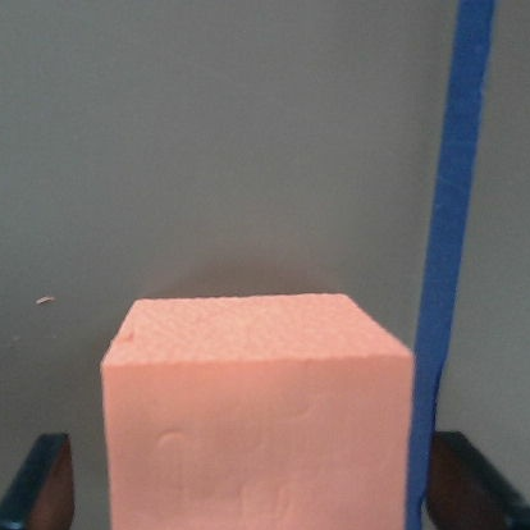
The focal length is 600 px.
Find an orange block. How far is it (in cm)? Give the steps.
Location: (259, 410)
Opposite edges: (108, 454), (406, 454)
Apparent size = 406 − 108 = 298 px
Actual size ≈ 5.6 cm
Depth = focal length × actual size / apparent size = 600 × 5.6 / 298 = 11.3 cm
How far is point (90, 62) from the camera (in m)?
0.16
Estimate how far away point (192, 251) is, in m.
0.17
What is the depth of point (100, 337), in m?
0.17
